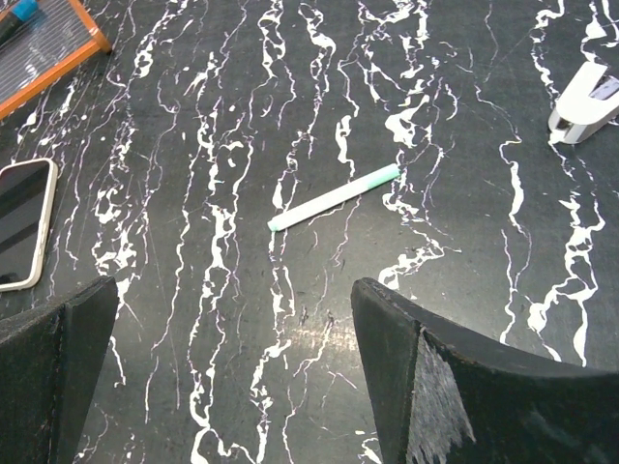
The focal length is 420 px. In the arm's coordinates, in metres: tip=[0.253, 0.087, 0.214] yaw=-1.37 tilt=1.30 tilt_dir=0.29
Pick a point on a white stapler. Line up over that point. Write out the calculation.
White stapler: pixel (596, 97)
Where the gripper would land: (315, 358)
Error right in the picture ≈ 0.238 m
Error up in the picture ≈ 0.185 m
Picture right, in the arm's axes = (cos(yaw), sin(yaw)) = (cos(-1.37), sin(-1.37)) = (0.199, -0.980)
Picture up, in the arm's axes = (-sin(yaw), cos(yaw)) = (0.980, 0.199)
Move = error right * picture right + error up * picture up = 0.238 * (0.199, -0.980) + 0.185 * (0.980, 0.199) = (0.229, -0.196) m
New position = tip + move = (0.253, 0.087) + (0.229, -0.196) = (0.482, -0.109) m
Distance to move = sqrt(0.229^2 + (-0.196)^2) = 0.301 m
Lined up before the move (within 0.02 m)? 0.301 >= 0.02, so no
